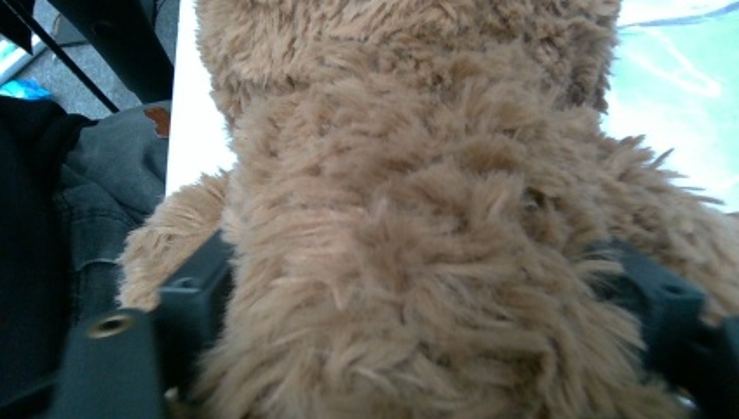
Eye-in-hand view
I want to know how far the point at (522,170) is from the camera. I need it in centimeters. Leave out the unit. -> 7.4
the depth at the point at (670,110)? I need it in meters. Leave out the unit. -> 0.182
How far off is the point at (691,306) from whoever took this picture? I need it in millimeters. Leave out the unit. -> 67
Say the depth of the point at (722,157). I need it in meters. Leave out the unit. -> 0.173
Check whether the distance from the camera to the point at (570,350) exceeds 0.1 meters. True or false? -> False
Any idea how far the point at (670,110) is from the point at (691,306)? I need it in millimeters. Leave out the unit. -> 159
